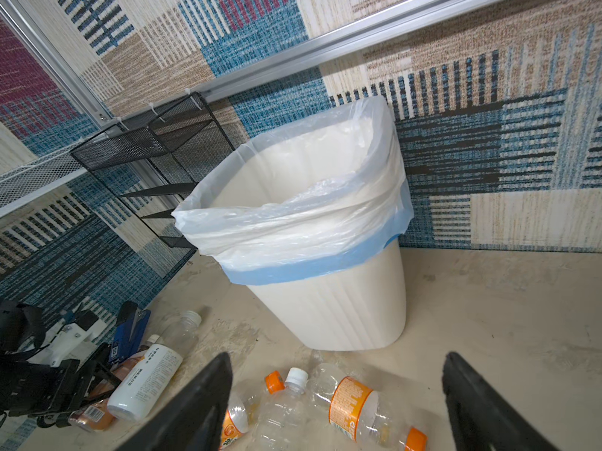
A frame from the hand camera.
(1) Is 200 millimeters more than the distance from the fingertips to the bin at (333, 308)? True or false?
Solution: false
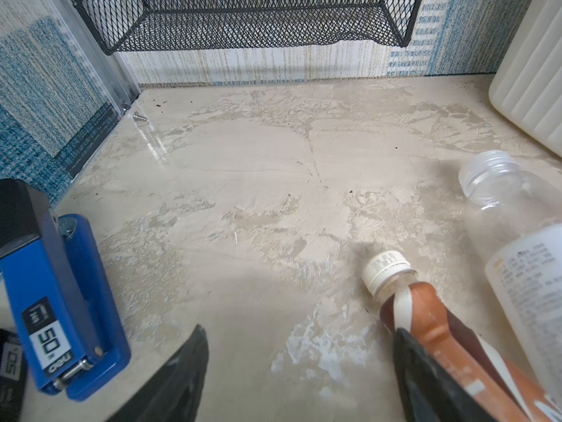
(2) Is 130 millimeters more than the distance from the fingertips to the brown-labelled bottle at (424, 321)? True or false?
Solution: true
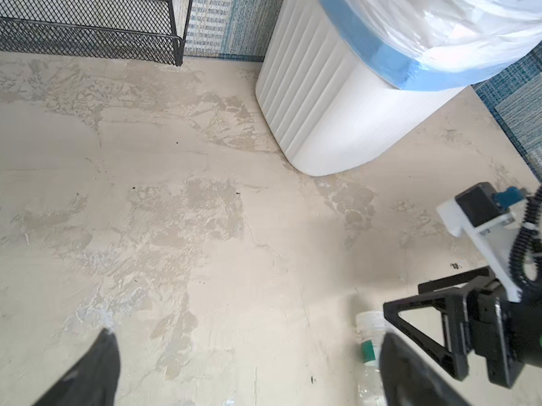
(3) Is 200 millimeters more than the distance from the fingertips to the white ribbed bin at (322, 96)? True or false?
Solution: false
